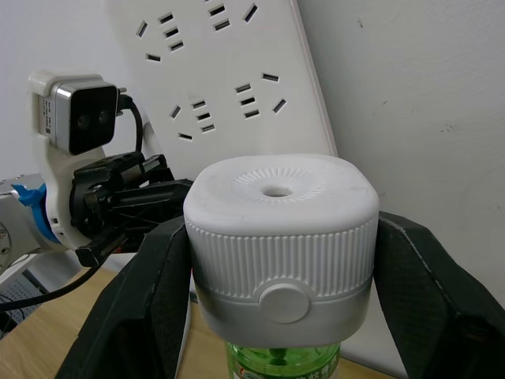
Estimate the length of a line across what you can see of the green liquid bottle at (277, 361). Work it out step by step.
Physical span ≈ 3.7 cm
Opposite edges: (228, 361), (338, 361)
Span in the image = 338 − 228 = 110 px
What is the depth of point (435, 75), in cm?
14.9
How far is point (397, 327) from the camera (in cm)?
7.9
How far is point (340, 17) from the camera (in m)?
0.15
